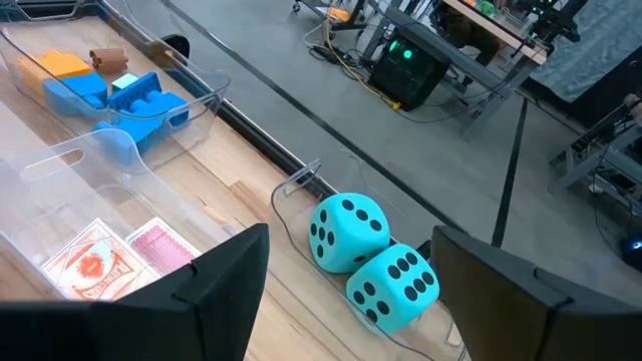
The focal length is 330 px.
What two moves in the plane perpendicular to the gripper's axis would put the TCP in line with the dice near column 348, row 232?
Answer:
2.2 centimeters right and 13.8 centimeters down
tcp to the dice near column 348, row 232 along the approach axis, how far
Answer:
24.8 centimeters
